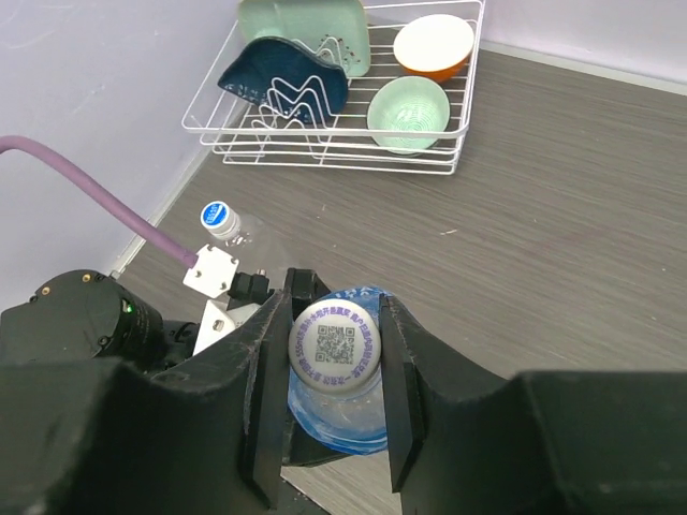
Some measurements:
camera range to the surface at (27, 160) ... 54.8 centimetres
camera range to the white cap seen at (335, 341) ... 13.3 centimetres
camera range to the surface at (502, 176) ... 58.7 centimetres
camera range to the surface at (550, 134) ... 59.7 centimetres
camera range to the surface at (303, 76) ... 62.1 centimetres
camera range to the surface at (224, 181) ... 69.1 centimetres
